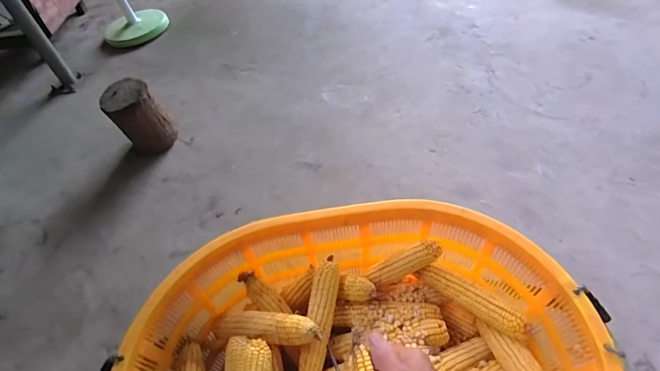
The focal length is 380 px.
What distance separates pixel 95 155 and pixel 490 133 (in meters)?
1.276

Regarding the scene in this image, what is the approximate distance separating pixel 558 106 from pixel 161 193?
1.318 meters

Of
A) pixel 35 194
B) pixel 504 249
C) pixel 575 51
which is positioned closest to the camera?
pixel 504 249

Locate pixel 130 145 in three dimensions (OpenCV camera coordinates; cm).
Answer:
(-67.4, -13.5, 127.4)

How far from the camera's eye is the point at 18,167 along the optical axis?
54.68 inches

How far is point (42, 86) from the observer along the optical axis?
1726 mm

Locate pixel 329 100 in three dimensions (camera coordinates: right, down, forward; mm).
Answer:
(-3, -315, 1396)

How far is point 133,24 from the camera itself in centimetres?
193.9

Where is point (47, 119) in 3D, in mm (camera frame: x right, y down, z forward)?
(-1174, -274, 1566)

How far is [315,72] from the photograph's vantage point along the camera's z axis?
5.017ft

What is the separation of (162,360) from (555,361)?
59.1 centimetres

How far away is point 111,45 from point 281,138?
4.088ft

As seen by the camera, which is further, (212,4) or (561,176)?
(212,4)

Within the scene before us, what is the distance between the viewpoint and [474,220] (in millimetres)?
612

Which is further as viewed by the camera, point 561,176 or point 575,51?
point 575,51

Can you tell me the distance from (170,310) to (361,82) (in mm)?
1095

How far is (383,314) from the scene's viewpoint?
2.106 feet

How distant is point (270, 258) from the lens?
0.688 metres

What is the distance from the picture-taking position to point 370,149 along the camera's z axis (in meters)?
1.177

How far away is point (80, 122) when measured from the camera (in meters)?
1.542

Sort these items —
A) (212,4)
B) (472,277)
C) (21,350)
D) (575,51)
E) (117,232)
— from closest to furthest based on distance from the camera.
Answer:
(472,277)
(21,350)
(117,232)
(575,51)
(212,4)

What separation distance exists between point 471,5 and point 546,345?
1.628 meters

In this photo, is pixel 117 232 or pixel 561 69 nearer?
pixel 117 232
